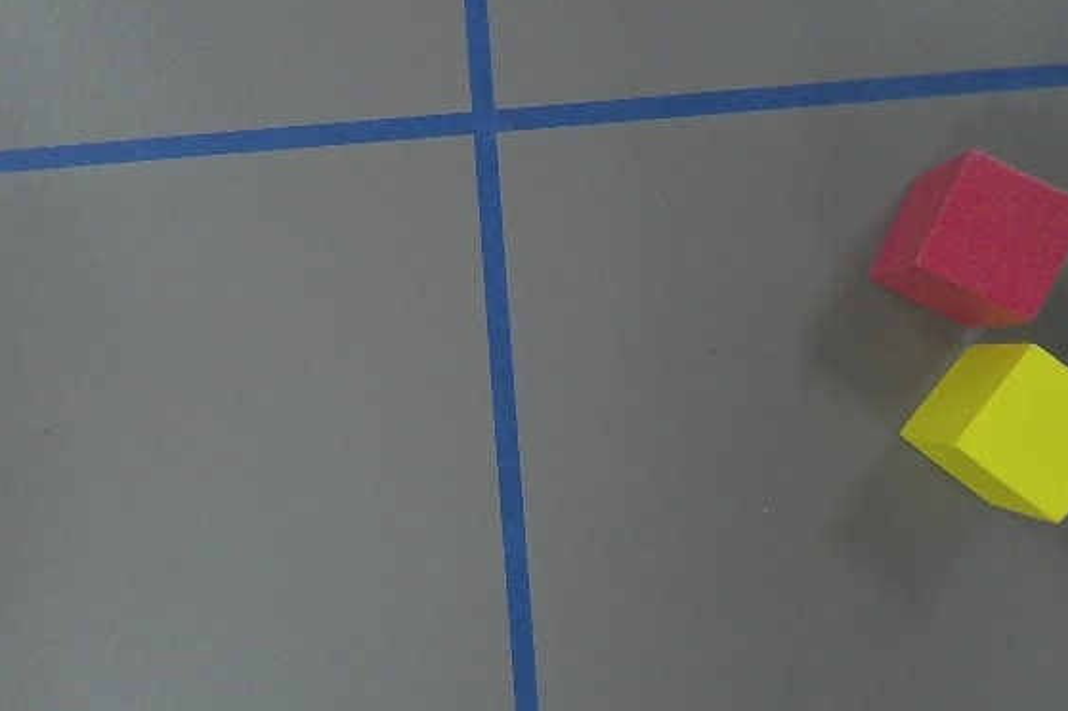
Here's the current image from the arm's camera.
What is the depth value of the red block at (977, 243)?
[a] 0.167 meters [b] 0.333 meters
b

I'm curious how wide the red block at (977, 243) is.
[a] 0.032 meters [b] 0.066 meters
b

